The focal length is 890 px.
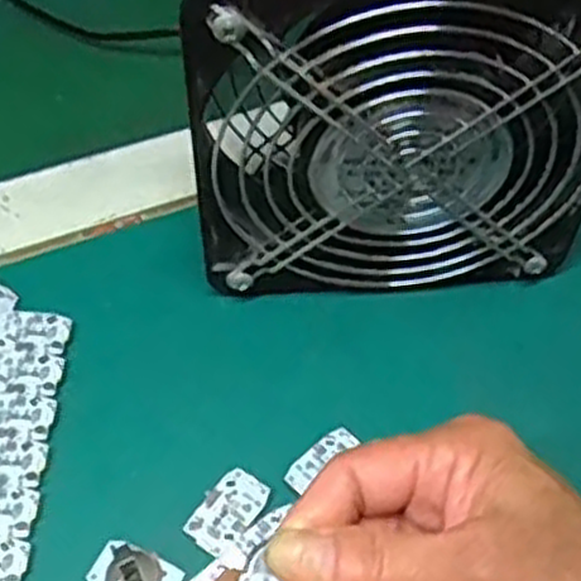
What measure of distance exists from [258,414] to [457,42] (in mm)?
158

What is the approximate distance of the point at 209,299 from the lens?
367 millimetres

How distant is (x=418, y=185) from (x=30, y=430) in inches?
6.45

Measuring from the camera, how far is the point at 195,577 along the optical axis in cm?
29.4

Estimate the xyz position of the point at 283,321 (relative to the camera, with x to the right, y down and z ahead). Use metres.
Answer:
(-0.003, 0.013, 0.360)

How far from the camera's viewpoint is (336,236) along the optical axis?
337 millimetres

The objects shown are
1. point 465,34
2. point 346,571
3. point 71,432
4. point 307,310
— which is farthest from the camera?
point 307,310

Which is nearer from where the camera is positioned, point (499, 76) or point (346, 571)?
point (346, 571)

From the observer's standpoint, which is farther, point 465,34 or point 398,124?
point 398,124

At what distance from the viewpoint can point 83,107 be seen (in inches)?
17.26

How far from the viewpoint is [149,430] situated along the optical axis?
0.33m

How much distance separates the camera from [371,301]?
1.183 ft

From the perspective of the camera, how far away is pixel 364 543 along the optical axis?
23.0cm

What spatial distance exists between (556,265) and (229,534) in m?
0.17

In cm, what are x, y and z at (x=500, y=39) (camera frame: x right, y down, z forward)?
(6.3, -7.5, 26.3)

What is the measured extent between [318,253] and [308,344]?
0.04 meters

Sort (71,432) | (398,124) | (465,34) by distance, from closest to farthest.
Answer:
1. (465,34)
2. (398,124)
3. (71,432)

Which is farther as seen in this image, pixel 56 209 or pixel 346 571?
pixel 56 209

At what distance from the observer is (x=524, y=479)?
0.768 feet

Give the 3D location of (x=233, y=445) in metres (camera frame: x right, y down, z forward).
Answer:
(-0.021, 0.057, 0.331)

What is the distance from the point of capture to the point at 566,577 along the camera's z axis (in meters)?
0.21

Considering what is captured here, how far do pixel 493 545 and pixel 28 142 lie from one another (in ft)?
0.99

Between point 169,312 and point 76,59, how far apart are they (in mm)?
165
